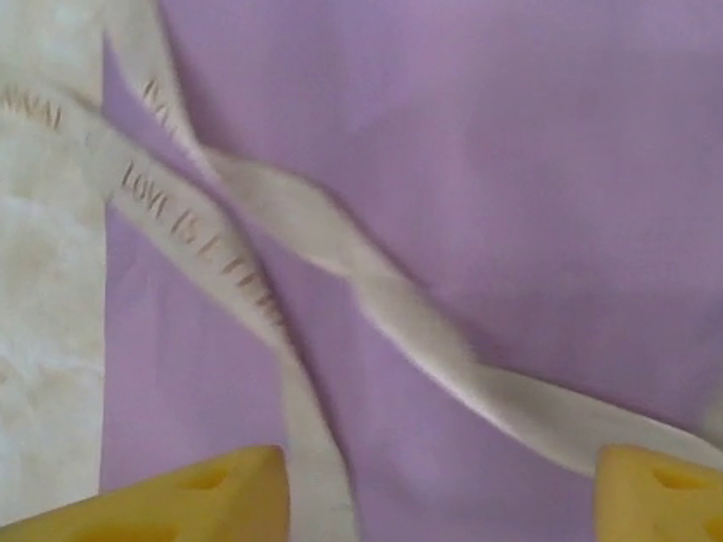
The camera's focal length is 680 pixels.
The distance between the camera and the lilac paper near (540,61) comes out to 0.185 meters.
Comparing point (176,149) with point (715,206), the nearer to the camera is point (715,206).
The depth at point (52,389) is 0.299 meters.
